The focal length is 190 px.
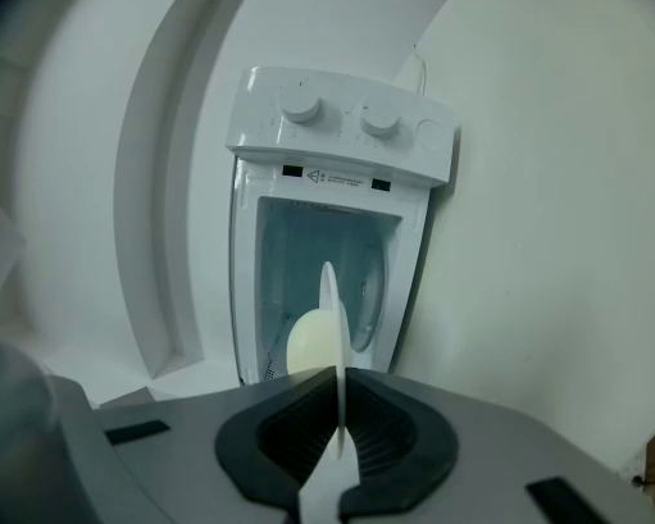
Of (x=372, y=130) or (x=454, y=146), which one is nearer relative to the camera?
(x=372, y=130)

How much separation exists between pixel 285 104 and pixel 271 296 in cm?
37.7

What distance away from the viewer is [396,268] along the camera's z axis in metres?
0.24

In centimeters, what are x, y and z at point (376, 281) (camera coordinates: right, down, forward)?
(7.8, 3.1, 30.2)

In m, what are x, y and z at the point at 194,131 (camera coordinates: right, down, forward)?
(-0.418, -0.405, 0.485)

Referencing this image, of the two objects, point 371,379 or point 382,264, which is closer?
point 371,379

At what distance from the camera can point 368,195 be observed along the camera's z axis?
0.22 meters

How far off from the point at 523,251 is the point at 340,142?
189mm

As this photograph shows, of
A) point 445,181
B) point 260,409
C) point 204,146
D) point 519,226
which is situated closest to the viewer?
point 260,409

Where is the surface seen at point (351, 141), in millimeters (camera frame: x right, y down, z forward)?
(22, -120, 175)

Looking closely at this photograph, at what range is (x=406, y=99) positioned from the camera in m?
0.17

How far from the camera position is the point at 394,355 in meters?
0.30

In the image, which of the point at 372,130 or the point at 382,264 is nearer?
the point at 372,130

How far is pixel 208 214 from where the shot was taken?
545mm

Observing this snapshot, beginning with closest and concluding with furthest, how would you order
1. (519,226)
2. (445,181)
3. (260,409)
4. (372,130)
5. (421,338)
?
1. (260,409)
2. (519,226)
3. (372,130)
4. (445,181)
5. (421,338)

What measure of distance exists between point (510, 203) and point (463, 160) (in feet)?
0.30

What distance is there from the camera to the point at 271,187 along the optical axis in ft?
0.70

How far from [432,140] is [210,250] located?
0.63 m

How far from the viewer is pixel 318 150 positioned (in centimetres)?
17.7

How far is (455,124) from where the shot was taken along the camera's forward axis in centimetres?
19.0

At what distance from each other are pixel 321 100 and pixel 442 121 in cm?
13.5

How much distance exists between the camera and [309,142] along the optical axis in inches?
6.88

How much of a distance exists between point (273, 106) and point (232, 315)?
25.0 cm
